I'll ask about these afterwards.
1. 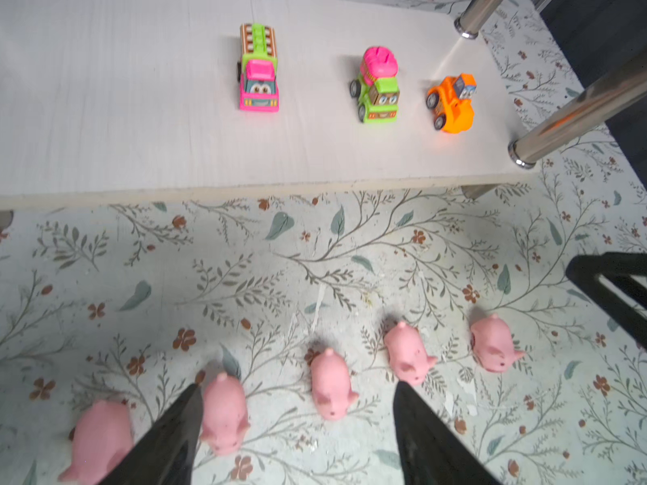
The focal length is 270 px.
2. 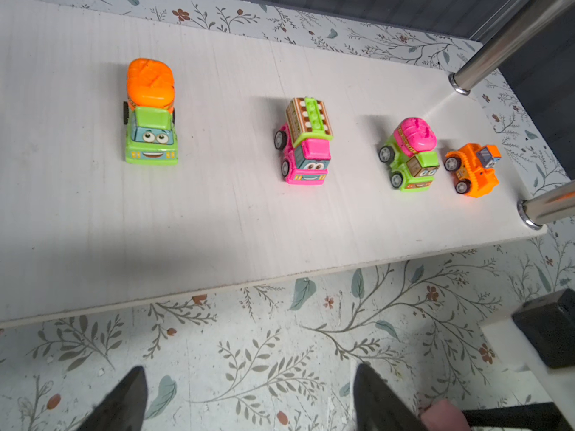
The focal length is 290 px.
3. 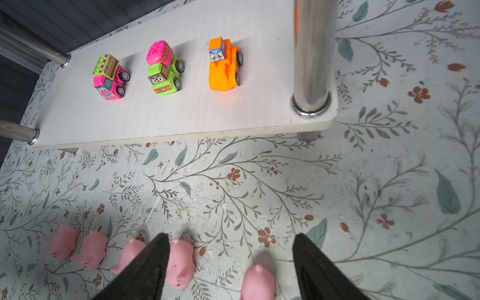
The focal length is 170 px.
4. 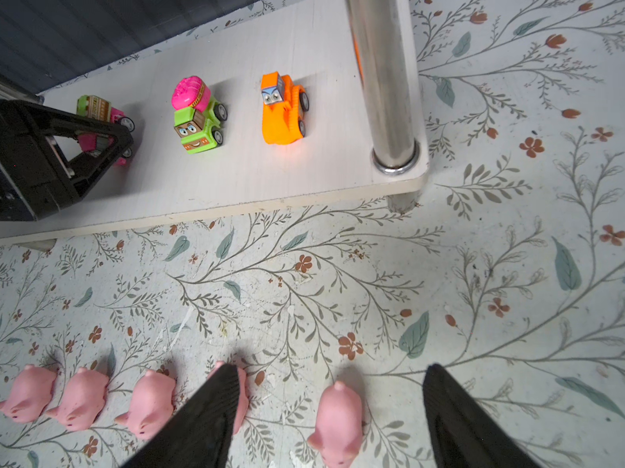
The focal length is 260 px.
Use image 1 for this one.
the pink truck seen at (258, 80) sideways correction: Left by 2.5 cm
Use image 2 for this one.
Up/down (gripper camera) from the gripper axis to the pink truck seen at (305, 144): Up
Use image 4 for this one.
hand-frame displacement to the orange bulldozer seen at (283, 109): Left by 3.1 cm / up by 7.4 cm / forward by 13.5 cm
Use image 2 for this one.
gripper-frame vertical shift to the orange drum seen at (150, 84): Up by 7.9 cm
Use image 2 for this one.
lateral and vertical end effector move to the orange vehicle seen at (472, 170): Right by 20.0 cm / up by 1.0 cm
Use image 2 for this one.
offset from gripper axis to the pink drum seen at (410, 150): Right by 12.7 cm / up by 3.2 cm
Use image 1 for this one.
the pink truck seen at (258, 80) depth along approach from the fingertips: 15.7 cm
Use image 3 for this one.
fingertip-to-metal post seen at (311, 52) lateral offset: Right by 4.2 cm
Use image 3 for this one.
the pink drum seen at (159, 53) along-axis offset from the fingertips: 14.3 cm
